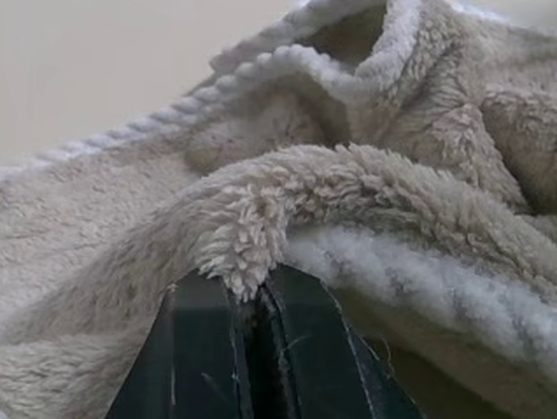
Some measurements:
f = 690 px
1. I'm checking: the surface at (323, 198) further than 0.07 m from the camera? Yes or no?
yes
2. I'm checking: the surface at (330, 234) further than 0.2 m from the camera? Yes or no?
no
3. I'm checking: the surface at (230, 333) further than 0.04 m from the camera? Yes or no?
yes
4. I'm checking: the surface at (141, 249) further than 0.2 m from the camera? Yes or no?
no
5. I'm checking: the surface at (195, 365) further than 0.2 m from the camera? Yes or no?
no
